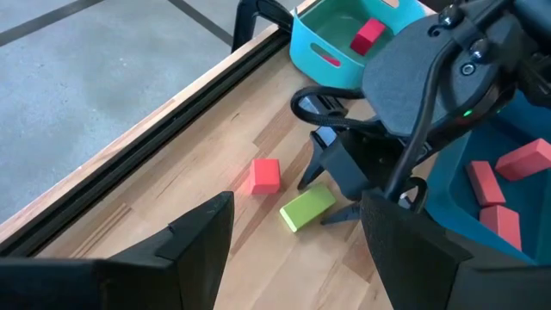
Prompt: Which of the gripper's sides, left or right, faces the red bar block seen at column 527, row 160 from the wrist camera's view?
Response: Right.

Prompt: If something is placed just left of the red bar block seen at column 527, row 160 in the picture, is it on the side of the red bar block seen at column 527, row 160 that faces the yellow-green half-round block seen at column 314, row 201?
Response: Yes.

